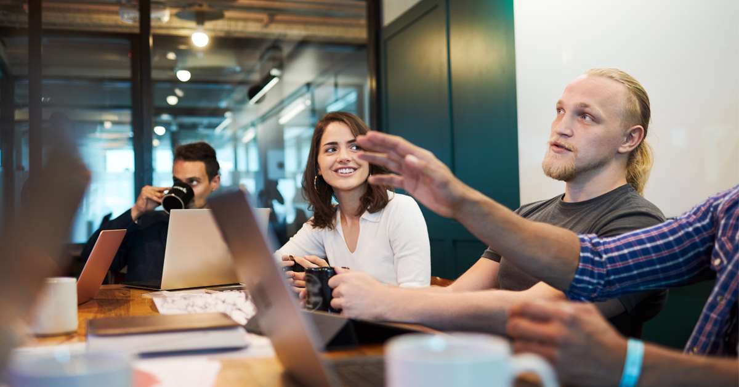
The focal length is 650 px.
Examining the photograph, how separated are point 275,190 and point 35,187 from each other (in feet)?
15.6

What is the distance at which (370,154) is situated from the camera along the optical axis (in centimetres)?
123

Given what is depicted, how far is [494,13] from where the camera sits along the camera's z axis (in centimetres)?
381

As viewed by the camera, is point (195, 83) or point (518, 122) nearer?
point (518, 122)

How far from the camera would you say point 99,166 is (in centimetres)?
474

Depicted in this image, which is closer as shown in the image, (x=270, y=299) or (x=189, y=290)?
(x=270, y=299)

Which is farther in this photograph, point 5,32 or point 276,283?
point 5,32

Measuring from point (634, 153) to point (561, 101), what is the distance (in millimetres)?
269

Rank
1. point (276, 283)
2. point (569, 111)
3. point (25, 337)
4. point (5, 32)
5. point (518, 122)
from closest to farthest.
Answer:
1. point (25, 337)
2. point (276, 283)
3. point (569, 111)
4. point (518, 122)
5. point (5, 32)

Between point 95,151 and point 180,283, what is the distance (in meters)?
3.12

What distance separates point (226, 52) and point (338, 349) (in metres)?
4.66

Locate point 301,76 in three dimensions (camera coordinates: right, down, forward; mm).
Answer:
(-573, -983, 5457)

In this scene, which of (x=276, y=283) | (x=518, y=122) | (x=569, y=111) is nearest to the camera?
(x=276, y=283)

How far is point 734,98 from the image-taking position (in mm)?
2369

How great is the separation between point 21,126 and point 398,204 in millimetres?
3423

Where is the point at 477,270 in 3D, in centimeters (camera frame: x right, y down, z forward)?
(34, 24, 204)

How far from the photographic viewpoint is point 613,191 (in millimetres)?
1855

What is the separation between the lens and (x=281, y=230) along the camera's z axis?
525cm

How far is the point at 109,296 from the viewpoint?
2.04 m

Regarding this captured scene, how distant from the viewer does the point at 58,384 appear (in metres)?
0.53

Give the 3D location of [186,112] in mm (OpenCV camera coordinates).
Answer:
(-1454, -643, 5141)

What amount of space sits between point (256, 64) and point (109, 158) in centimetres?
141

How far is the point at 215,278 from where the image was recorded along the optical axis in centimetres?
213
